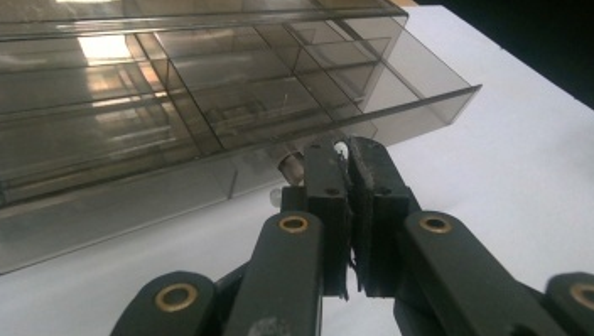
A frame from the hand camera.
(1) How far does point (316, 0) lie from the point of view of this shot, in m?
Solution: 0.208 m from the camera.
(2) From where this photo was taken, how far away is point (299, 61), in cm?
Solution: Depth: 20.9 cm.
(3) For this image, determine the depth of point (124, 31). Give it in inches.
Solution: Point (124, 31) sits about 5.6 in away.
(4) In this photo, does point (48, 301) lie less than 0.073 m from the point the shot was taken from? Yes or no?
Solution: No
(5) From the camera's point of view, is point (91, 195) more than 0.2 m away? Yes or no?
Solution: No
